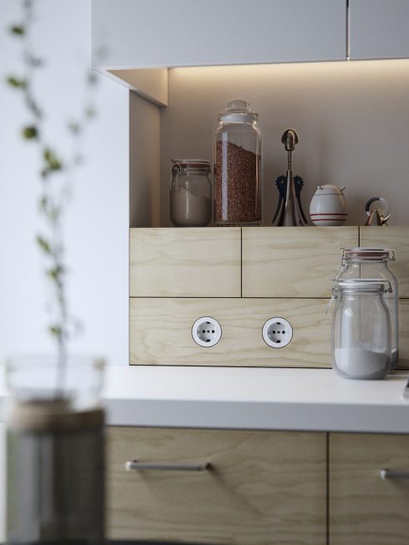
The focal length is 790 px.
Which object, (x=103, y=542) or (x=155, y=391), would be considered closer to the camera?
(x=103, y=542)

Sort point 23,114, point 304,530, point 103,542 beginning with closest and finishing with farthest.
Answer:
point 103,542 < point 304,530 < point 23,114

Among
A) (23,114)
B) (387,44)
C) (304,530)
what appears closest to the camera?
(304,530)

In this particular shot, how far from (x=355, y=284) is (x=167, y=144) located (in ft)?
2.35

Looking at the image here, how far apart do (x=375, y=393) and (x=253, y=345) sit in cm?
45

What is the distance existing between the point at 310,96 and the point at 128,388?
96cm

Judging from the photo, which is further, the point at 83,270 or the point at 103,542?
the point at 83,270

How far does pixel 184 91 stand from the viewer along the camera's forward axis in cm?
216

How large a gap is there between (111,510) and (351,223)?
99 centimetres

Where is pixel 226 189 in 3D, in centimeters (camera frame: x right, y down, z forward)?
(6, -21, 197)

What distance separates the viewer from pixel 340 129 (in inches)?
81.8

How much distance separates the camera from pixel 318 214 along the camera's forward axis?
1928mm

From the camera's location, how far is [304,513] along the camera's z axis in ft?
4.73

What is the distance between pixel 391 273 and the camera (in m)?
1.86

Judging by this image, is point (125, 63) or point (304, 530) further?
point (125, 63)

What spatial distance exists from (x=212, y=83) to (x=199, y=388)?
3.03 feet

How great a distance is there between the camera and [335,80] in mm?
2078

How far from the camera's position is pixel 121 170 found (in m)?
1.97

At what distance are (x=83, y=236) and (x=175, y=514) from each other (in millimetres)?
788

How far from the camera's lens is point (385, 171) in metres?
2.06

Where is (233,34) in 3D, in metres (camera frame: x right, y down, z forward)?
(0.07, -0.54, 1.79)

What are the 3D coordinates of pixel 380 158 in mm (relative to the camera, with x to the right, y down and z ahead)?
(456, -295, 2059)

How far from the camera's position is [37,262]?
6.72 feet
